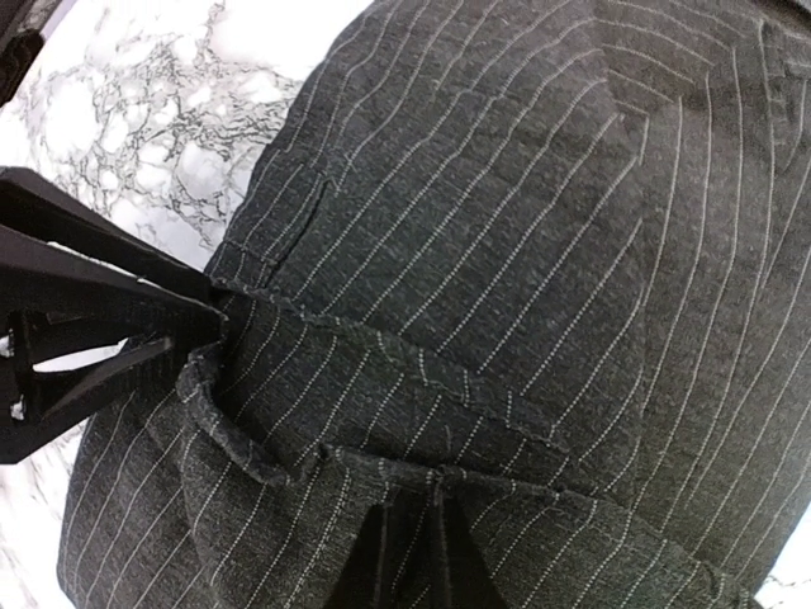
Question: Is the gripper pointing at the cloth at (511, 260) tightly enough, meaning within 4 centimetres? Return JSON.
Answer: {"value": false}

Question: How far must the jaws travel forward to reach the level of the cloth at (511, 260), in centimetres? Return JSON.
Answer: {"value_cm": 4.2}

